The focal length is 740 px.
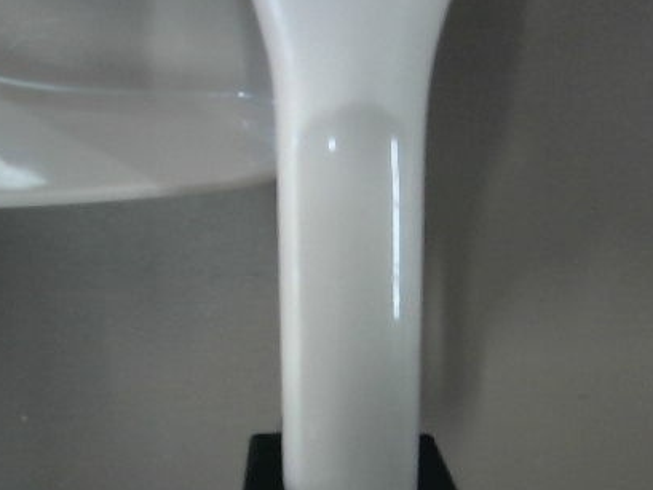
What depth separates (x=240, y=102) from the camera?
16.4 cm

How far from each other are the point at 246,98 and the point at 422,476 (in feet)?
0.28

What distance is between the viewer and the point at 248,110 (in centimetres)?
16.5

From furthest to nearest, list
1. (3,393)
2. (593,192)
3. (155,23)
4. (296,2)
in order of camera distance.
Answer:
(3,393) → (593,192) → (155,23) → (296,2)

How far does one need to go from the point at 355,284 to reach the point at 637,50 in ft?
0.30

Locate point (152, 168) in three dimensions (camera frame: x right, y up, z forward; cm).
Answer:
(-4.1, 1.8, 17.1)

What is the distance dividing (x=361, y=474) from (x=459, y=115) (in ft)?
0.27

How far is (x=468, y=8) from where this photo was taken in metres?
0.16

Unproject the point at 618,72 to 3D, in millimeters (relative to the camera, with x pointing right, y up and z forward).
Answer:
(64, 38, 166)

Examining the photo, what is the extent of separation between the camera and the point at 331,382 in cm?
12.3

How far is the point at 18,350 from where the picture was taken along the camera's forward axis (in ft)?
0.64

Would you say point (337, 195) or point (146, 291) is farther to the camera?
point (146, 291)

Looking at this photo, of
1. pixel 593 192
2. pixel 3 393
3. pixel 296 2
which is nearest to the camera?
pixel 296 2

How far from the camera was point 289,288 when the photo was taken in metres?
0.12

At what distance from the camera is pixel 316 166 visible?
0.12 metres

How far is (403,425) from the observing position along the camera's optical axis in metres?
0.13

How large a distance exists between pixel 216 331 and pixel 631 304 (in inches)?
4.17

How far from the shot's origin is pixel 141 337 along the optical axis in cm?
19.4

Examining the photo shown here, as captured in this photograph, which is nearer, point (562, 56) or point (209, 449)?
point (562, 56)

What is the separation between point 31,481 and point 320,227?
0.487 feet

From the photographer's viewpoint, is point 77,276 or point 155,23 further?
point 77,276

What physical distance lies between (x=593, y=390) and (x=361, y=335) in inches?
4.26

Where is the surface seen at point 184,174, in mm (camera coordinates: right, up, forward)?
(-33, 16, 172)
